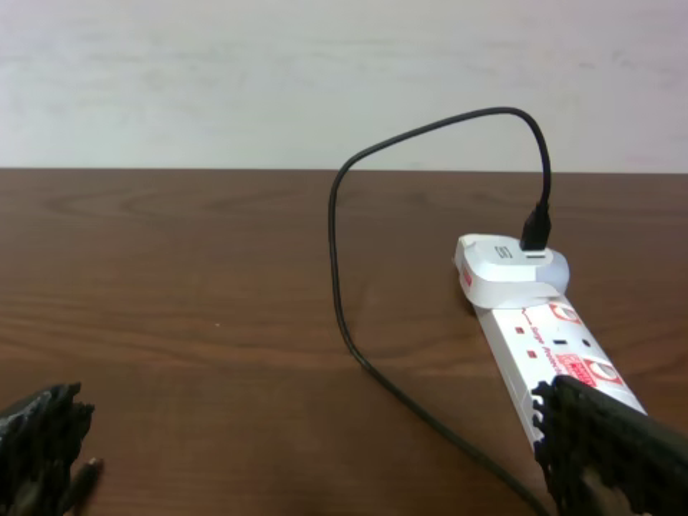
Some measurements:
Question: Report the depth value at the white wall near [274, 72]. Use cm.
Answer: 54.0 cm.

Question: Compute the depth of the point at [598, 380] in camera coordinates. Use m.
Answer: 0.282 m.

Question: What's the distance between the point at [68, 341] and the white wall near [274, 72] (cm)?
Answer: 37.2 cm.

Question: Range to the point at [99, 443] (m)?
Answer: 0.261 m.

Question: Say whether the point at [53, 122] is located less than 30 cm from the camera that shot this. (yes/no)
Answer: No.

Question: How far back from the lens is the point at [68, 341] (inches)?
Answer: 13.0 in.

